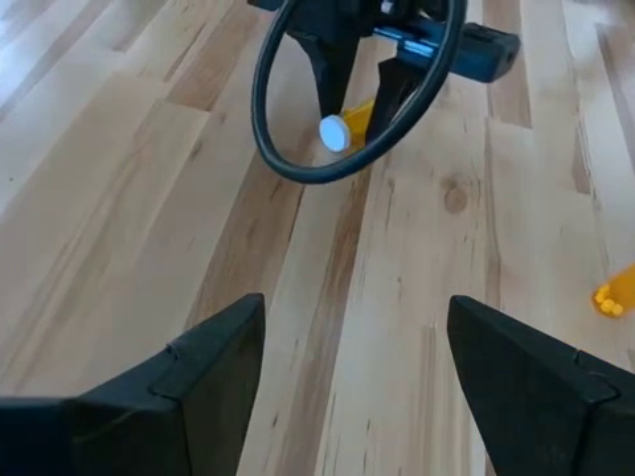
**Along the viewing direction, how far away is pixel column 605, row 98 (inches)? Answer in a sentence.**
Pixel column 605, row 98 is at a depth of 16.2 in.

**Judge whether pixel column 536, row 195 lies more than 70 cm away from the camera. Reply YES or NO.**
NO

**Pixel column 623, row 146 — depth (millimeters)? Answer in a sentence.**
The camera sees pixel column 623, row 146 at a depth of 374 mm.

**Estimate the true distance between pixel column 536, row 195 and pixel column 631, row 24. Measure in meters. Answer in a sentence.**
In the real scene, pixel column 536, row 195 and pixel column 631, row 24 are separated by 0.341 m, point to point.

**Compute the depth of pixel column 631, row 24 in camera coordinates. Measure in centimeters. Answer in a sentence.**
The estimated depth of pixel column 631, row 24 from the camera is 49.7 cm.

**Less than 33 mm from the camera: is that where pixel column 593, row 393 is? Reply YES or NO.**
NO

